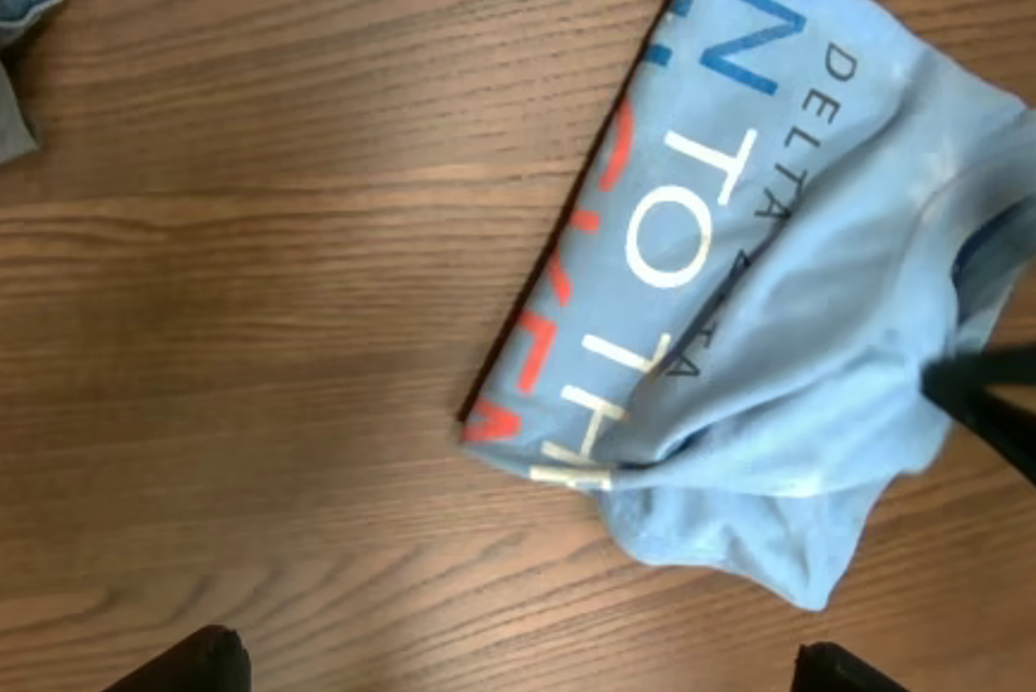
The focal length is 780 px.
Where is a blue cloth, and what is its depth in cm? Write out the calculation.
Pixel: (833, 190)
Endpoints: (671, 564), (931, 49)
Size in pixels = √((931 - 671)² + (564 - 49)²) = 577 px
True size ≈ 24.1 cm
Distance from the camera = focal length · true size / size in pixels = 780 · 24.1 / 577 = 32.6 cm
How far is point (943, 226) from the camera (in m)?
0.306
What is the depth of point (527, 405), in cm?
32.6
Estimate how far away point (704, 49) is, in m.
0.304
